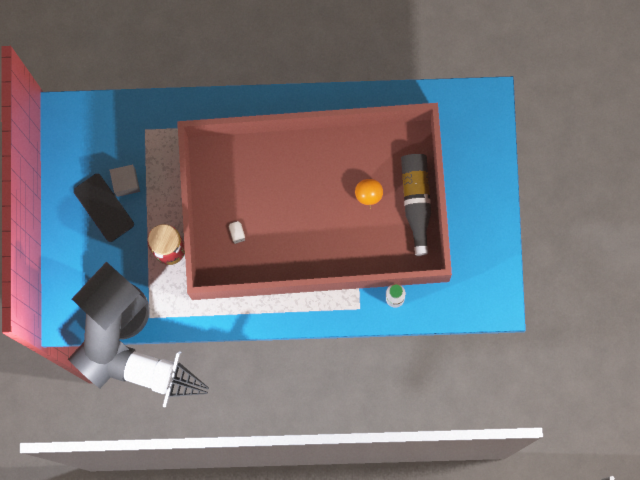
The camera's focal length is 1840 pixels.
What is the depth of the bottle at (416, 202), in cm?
432.4
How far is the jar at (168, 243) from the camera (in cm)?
415.5
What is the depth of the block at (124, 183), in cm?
427.1
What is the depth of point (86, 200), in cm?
432.9
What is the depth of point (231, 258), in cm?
430.4
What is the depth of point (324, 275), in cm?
429.2
